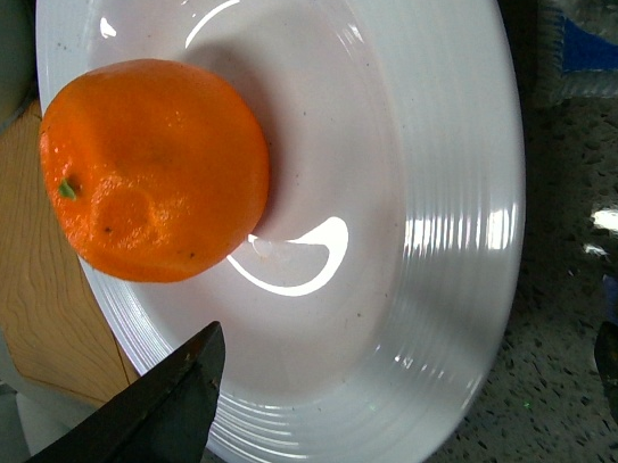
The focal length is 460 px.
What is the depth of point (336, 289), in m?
0.152
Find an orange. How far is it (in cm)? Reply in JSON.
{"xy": [154, 171], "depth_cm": 12.7}
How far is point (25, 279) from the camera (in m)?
0.377
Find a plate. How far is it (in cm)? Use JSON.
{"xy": [454, 283], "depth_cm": 10.3}
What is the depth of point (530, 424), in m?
0.134
